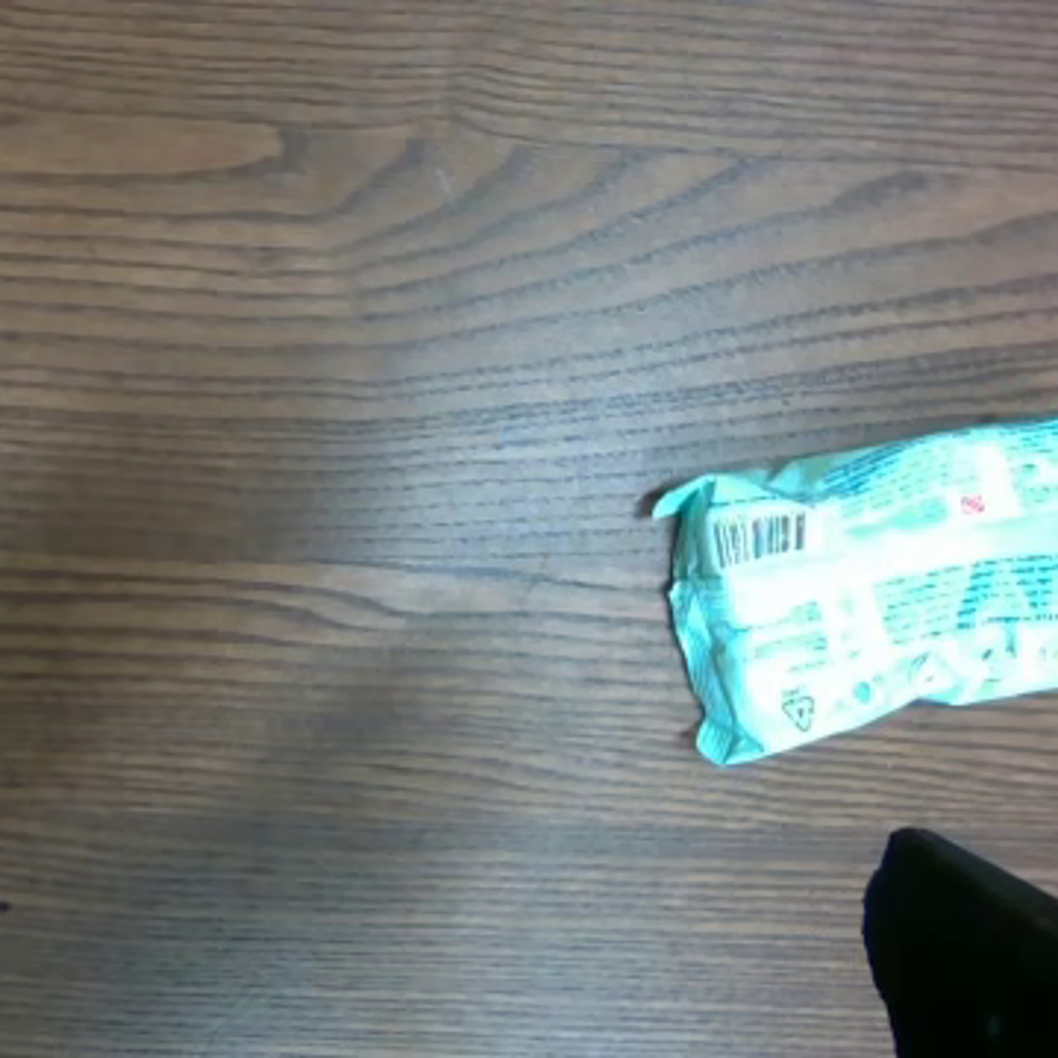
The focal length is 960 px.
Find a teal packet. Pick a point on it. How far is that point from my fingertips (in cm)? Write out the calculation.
Where the fingertips would meet: pixel (399, 871), depth ≈ 9.5 cm
Teal packet: pixel (906, 571), depth ≈ 24.9 cm
Forward = object depth - fingertip depth = 24.9 - 9.5 = 15.4 cm
Right of the fingertips ≈ 13.1 cm
Down from the fingertips ≈ -2.4 cm
Total distance = √(forward² + right² + down²) = √(15.4² + 13.1² + (-2.4)²) = 20.4 cm
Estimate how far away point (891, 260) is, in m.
0.274
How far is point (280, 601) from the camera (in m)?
0.266
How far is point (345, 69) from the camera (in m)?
0.267
